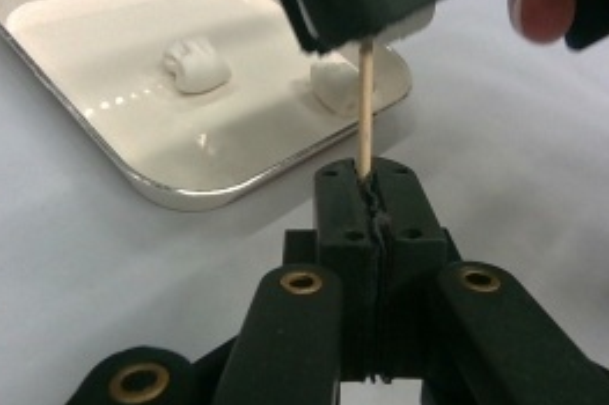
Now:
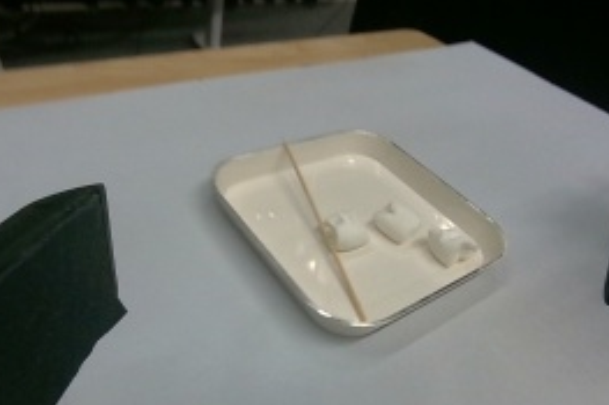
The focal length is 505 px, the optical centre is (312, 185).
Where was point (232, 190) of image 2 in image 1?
[14, 13]
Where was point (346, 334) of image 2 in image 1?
[191, 208]
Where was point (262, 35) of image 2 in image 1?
out of view
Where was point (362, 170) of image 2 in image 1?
out of view
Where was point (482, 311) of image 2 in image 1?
hidden
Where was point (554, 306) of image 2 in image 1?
[467, 156]
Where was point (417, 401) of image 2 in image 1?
hidden
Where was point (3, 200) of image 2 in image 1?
out of view
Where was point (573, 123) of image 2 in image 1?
out of view
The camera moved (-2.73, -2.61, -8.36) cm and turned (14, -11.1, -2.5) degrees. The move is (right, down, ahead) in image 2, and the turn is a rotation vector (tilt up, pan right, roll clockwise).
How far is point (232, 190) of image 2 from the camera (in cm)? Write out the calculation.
Match in image 1: (14, 13)
Lens distortion: small
Without the rotation = (14, 13) rotated by (-14, 11.1, 2.5) degrees = (149, 142)
Parallax in x = 149 − 232 = -83 px
Pixels from centre = 149 − 312 = -163 px
Depth = (focal length × move right − pixels from centre × move ahead) ÷ parallax = (505 × (-2.73) − (-163) × (-8.36)) ÷ (-83) = (-1378.65 − 1362.68) ÷ (-83) = -2741.33 ÷ (-83) = 33.0 cm
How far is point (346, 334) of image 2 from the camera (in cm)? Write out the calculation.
Match in image 1: (191, 208)
Lens distortion: small
Without the rotation = (191, 208) rotated by (-14, 11.1, 2.5) degrees = (285, 330)
Parallax in x = 285 − 346 = -61 px
Pixels from centre = 285 − 312 = -27 px
Depth = (focal length × move right − pixels from centre × move ahead) ÷ parallax = (505 × (-2.73) − (-27) × (-8.36)) ÷ (-61) = (-1378.65 − 225.72) ÷ (-61) = -1604.37 ÷ (-61) = 26.3 cm
